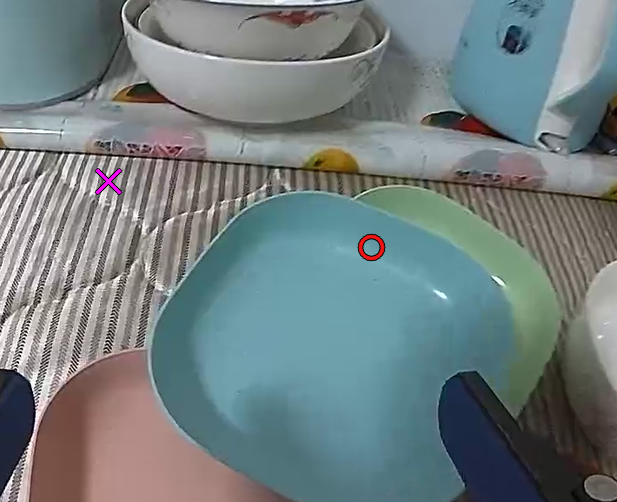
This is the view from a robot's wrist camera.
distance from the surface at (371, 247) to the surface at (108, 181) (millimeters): 181
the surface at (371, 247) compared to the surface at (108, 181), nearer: surface at (371, 247)
